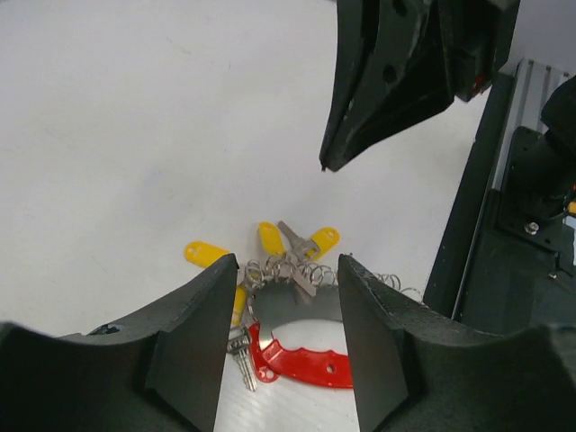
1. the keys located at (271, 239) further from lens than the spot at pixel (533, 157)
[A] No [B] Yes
A
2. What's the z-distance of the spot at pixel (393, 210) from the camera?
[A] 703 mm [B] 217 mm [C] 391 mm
C
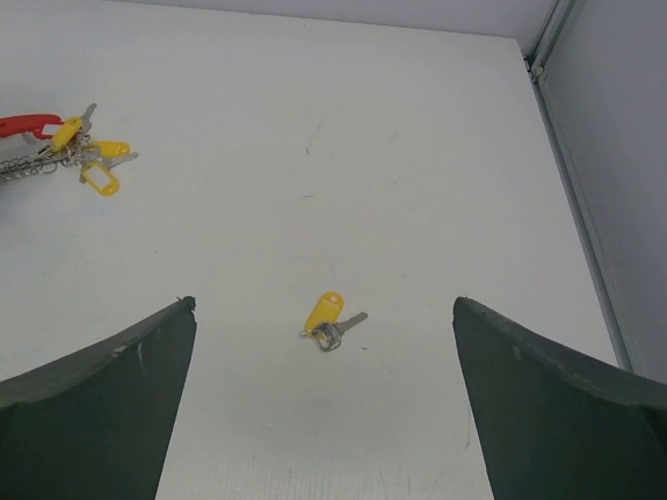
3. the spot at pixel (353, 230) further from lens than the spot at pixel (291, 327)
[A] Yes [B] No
A
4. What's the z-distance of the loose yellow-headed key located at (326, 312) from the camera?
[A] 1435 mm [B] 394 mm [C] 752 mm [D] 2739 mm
B
